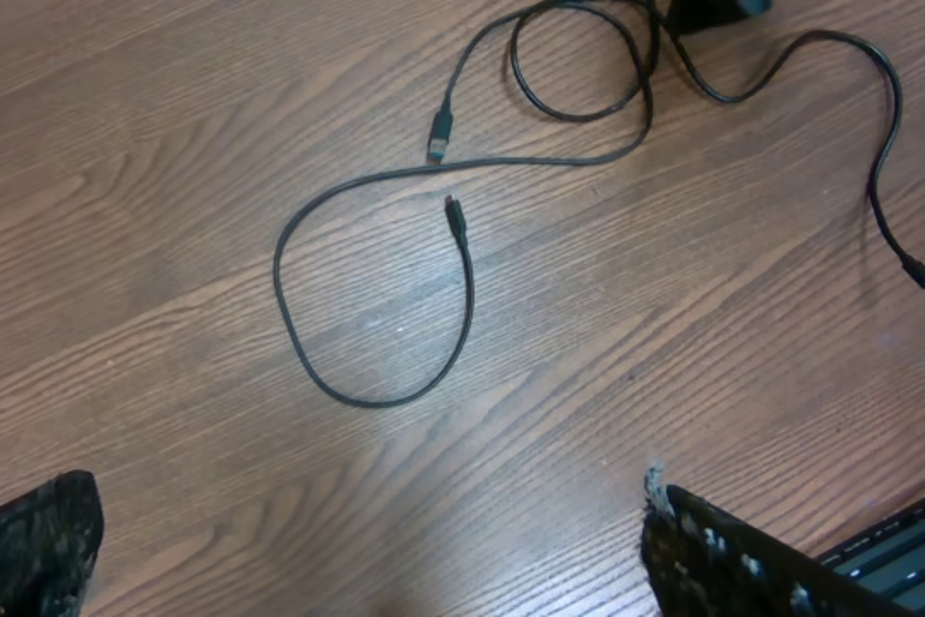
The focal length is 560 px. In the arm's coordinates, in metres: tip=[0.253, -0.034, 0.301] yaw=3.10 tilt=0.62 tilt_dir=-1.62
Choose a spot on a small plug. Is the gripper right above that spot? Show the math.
Small plug: pixel (441, 122)
Going straight down, the gripper lands at: (374, 426)
Offset right in the picture ≈ 0.048 m
Offset up in the picture ≈ 0.232 m
Picture right, in the arm's axes = (cos(yaw), sin(yaw)) = (cos(3.10), sin(3.10)) = (-0.999, 0.042)
Picture up, in the arm's axes = (-sin(yaw), cos(yaw)) = (-0.042, -0.999)
Move = offset right × picture right + offset up × picture up = 0.048 × (-0.999, 0.042) + 0.232 × (-0.042, -0.999) = (-0.058, -0.230) m
Target = tip + move = (0.253, -0.034) + (-0.058, -0.230) = (0.195, -0.264) m
Length of the move = √((-0.058)² + (-0.230)²) = 0.237 m
Lined up (within 0.02 m)? 0.237 ≥ 0.02, so no
